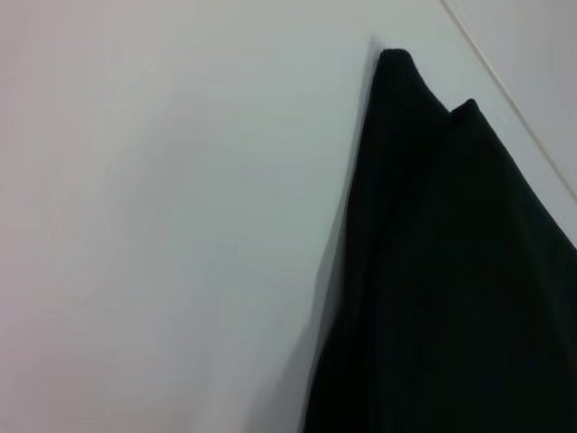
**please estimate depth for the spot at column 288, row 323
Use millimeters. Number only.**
196

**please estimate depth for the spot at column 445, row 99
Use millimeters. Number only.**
306

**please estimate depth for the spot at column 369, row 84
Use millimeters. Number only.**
258

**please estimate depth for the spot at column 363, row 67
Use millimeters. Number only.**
257

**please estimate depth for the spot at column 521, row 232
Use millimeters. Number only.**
278

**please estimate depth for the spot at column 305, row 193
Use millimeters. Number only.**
215

